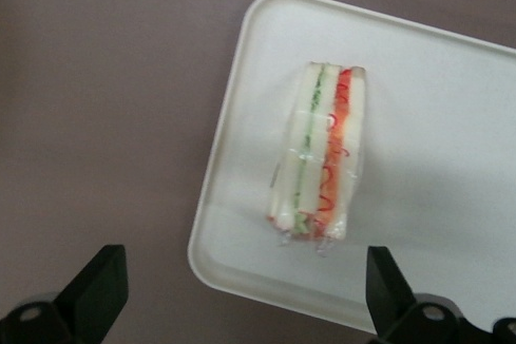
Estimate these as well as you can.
| vertical error from the tool axis to the sandwich seen at <320, 159>, wrist view | Up by 0.7 centimeters |
| the sandwich seen at <320, 159> sideways distance from gripper | Right by 4.0 centimeters |
| the sandwich seen at <320, 159> along-axis offset from the jaw tips | 11.6 centimeters |
| tool tip to the cream tray seen at <489, 177> along axis | 17.6 centimeters |
